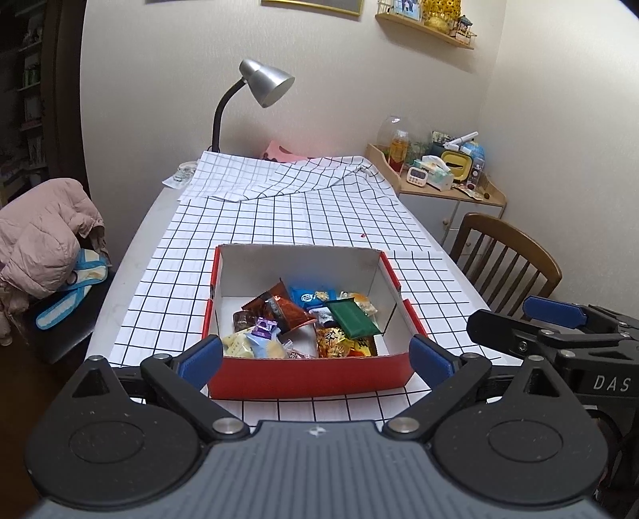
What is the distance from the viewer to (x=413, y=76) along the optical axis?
1.051 metres

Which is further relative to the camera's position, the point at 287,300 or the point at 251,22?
the point at 251,22

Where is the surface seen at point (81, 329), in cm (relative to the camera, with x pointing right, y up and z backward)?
(-72.0, -19.3, -69.5)

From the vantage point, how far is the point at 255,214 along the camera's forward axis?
76.3cm

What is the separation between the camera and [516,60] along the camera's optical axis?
2.942 ft

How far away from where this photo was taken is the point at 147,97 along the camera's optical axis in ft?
2.915

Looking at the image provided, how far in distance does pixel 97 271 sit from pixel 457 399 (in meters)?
1.145

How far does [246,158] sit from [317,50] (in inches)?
20.39

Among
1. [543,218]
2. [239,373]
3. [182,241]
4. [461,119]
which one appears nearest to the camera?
[239,373]

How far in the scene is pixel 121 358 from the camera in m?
0.365

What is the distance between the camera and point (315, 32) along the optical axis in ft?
2.900

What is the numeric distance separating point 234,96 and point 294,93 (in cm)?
23.5

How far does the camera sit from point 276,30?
854 mm

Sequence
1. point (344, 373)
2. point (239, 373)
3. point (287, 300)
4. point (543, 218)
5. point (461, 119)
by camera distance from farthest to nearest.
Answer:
point (461, 119) > point (543, 218) > point (287, 300) > point (344, 373) > point (239, 373)

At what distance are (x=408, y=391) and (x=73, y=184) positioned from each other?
1.208 meters

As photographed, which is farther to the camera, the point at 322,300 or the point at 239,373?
the point at 322,300

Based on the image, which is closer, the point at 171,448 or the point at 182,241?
the point at 171,448

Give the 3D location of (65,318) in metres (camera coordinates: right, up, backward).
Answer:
(-0.804, -0.168, -0.700)

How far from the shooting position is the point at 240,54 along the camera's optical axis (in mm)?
885

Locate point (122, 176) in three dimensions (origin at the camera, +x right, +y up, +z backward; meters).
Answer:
(-0.830, 0.384, -1.051)

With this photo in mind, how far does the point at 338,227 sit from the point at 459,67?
1.044m

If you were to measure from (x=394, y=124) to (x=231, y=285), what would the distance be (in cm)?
94.8

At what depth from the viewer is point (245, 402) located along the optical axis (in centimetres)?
36.1
